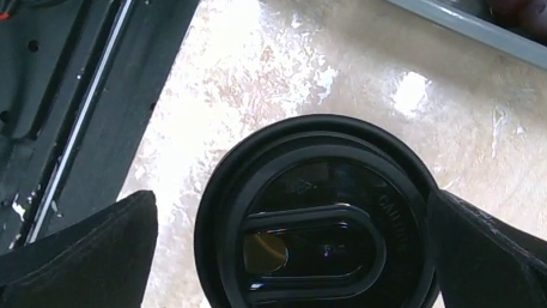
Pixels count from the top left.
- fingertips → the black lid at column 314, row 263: 24 mm
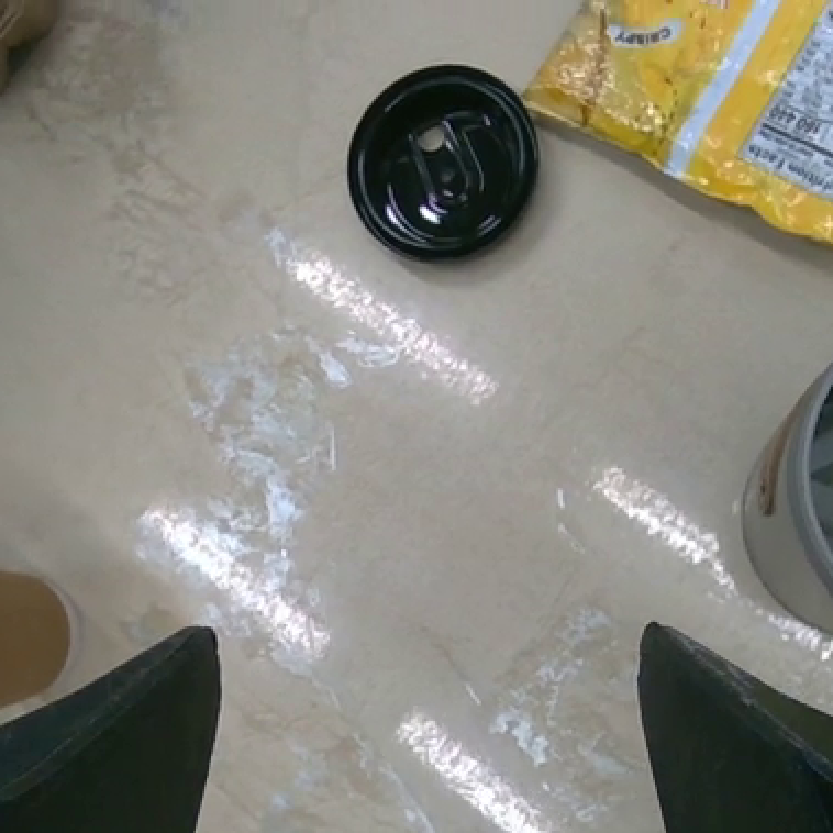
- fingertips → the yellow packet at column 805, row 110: 325 mm
